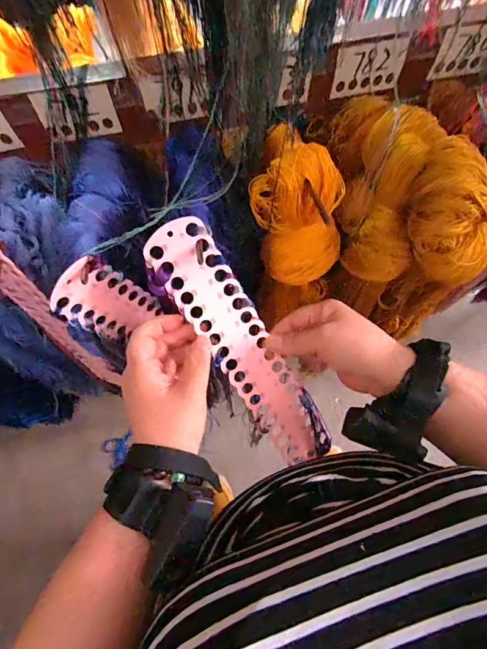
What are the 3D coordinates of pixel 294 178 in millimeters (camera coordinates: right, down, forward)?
(48, -138, 349)

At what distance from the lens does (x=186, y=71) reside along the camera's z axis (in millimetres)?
372

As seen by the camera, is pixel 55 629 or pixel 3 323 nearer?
pixel 55 629

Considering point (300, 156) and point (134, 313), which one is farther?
point (134, 313)

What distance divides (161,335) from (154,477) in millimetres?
121

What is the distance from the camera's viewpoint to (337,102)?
0.422 metres

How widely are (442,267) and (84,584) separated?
405mm

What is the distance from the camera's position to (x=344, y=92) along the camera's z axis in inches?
16.32

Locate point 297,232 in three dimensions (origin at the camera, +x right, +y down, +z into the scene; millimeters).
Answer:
(59, -100, 401)

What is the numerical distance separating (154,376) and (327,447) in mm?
217

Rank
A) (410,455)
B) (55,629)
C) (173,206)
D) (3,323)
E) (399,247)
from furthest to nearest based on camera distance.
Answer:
(3,323) → (399,247) → (173,206) → (410,455) → (55,629)

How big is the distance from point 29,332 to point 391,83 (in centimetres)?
55.3

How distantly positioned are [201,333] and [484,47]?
0.430 meters

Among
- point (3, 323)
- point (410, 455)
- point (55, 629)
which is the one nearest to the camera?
point (55, 629)

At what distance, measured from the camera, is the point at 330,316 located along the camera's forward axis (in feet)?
1.139

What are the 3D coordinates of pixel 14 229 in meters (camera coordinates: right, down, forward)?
(-0.218, -0.090, 0.350)

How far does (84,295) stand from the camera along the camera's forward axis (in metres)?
0.330

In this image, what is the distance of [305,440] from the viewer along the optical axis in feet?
1.319

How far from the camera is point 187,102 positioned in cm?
38.3

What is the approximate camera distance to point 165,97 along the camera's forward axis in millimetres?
372

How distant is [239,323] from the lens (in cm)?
35.2

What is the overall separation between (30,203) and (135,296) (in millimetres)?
134
